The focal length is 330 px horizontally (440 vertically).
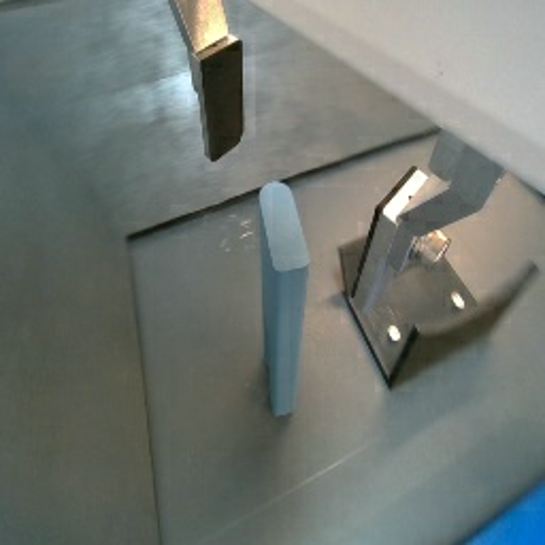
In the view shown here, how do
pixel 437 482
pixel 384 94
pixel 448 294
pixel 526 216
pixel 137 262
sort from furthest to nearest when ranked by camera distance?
pixel 384 94, pixel 526 216, pixel 137 262, pixel 448 294, pixel 437 482

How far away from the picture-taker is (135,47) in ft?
1.211

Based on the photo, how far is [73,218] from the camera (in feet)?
1.081

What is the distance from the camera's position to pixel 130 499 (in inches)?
9.38

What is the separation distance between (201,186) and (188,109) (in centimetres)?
6.7

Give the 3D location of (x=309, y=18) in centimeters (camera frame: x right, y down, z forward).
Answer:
(1.1, -4.8, 8.2)

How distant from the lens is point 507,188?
0.421 meters

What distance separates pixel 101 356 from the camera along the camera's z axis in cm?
27.7

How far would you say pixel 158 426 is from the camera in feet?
0.937

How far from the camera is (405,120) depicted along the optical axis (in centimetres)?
45.9

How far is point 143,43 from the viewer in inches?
14.60

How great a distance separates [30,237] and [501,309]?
16.17 inches

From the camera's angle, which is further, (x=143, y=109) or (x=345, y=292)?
(x=143, y=109)

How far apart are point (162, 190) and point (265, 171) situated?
123mm

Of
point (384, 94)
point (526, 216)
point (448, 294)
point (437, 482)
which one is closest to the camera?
point (437, 482)

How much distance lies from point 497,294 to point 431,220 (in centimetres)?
22.8

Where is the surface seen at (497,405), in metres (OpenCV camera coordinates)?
(0.203, 0.086, 0.290)

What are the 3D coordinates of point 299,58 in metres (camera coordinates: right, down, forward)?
(0.041, -0.203, 0.415)

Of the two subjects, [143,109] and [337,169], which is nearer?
[143,109]

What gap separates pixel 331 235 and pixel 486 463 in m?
0.217

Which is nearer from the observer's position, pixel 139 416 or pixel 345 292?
pixel 139 416

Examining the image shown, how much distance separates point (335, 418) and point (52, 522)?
20.9cm

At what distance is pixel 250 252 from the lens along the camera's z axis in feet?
1.235
